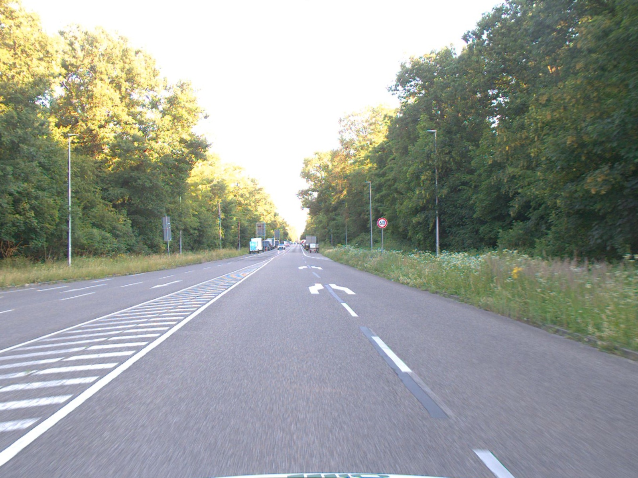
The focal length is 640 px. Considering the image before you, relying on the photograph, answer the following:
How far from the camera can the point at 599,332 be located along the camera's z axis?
34.6 feet

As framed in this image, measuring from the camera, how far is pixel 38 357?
911cm

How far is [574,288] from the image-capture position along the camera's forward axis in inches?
476

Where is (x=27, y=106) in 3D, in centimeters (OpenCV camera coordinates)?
(-1359, -591, 2972)

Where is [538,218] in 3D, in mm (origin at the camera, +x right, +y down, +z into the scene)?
(11094, -994, 32762)

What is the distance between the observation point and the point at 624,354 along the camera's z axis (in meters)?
9.44

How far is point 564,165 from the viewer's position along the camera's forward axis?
22989mm

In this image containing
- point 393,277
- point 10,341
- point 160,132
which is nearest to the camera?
point 10,341

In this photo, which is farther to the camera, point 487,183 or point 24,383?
point 487,183

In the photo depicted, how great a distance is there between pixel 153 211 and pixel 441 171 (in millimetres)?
32695

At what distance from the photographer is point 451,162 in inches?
1664

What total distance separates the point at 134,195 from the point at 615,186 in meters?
46.5

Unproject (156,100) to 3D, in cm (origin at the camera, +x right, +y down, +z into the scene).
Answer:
(-1527, -1242, 6002)

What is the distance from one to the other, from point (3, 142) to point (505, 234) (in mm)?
25268

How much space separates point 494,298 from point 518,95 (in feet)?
74.7

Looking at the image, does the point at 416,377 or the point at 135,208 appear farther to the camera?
the point at 135,208

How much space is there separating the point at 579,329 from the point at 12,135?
25.9 metres

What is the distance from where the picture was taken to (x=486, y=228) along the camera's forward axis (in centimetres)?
3702

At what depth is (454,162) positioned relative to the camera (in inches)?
1685

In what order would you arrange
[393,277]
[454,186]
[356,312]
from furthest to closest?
[454,186] → [393,277] → [356,312]

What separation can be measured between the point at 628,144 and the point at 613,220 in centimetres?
292

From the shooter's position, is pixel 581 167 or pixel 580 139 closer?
pixel 580 139

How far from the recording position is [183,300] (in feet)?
60.9
